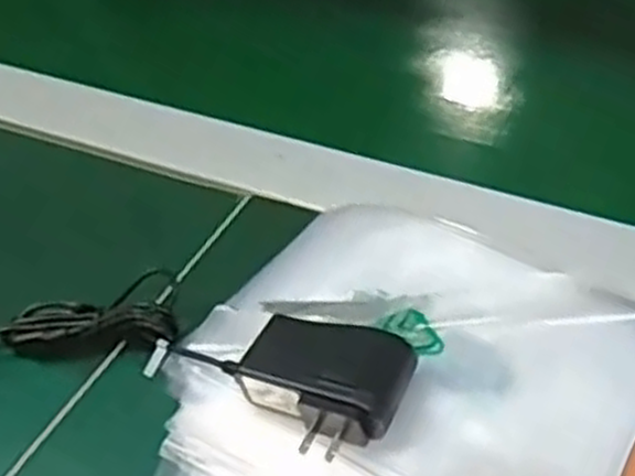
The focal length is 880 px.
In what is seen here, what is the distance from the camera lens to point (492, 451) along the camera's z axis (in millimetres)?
382

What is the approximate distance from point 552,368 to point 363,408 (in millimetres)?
93

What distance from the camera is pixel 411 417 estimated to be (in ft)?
1.309

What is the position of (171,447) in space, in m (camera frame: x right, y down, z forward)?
(-0.066, 0.099, 0.442)

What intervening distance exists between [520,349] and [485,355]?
17 millimetres

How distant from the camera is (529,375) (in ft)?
1.326

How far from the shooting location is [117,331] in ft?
1.598

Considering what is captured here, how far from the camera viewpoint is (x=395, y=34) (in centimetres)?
102.5

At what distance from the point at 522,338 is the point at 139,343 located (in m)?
0.197

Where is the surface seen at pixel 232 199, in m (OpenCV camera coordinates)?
(-0.049, -0.024, 0.552)

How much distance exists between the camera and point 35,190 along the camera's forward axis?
2.578ft

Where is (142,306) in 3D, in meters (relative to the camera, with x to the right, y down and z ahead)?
(-0.088, 0.035, 0.488)

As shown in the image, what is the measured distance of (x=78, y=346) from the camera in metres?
0.493

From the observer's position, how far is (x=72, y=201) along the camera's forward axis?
0.817m

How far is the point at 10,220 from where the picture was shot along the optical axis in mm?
790

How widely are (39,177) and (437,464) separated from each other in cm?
50.9
